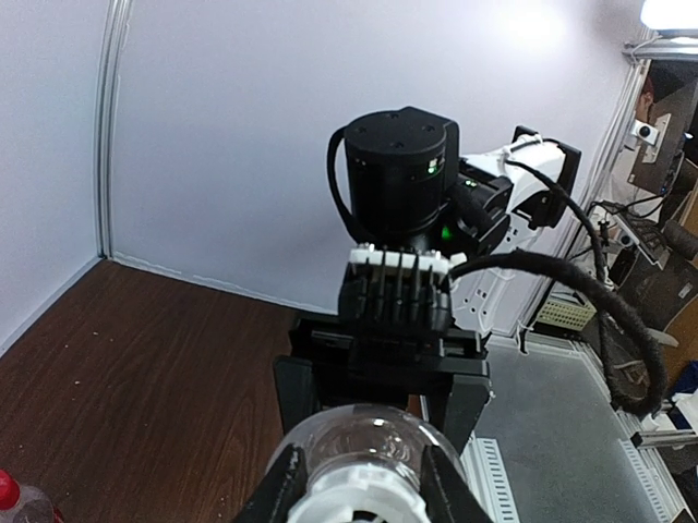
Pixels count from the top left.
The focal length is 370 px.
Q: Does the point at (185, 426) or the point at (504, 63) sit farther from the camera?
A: the point at (504, 63)
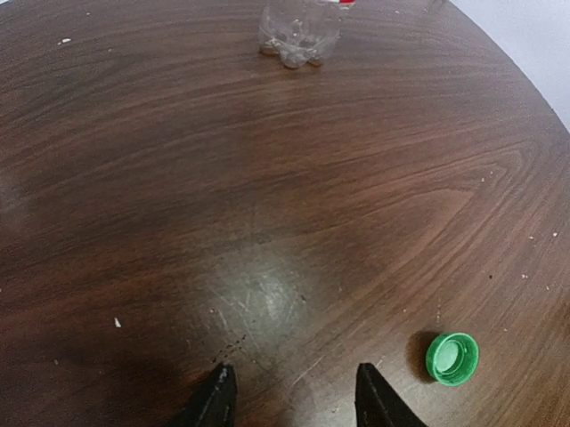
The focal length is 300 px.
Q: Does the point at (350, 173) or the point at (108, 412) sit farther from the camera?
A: the point at (350, 173)
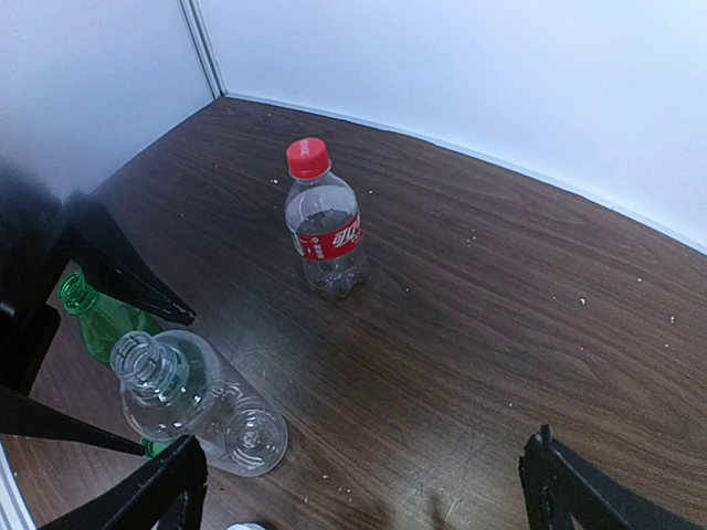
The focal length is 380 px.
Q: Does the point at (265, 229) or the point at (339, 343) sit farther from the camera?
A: the point at (265, 229)
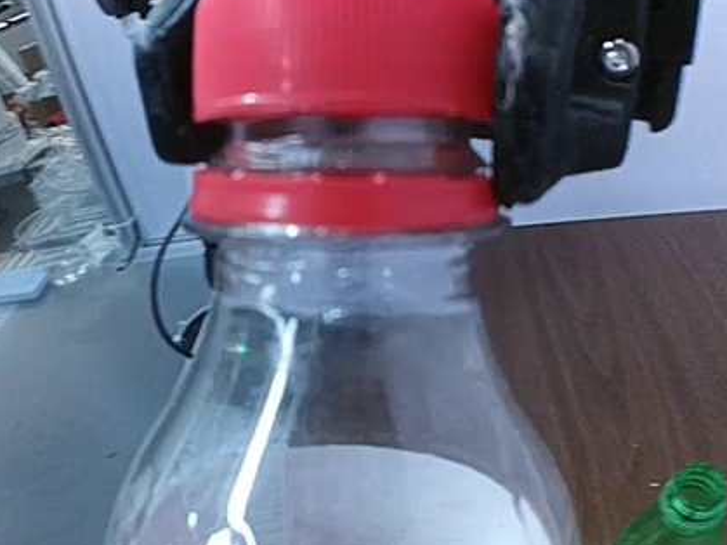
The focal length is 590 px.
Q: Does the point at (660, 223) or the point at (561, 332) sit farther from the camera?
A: the point at (660, 223)
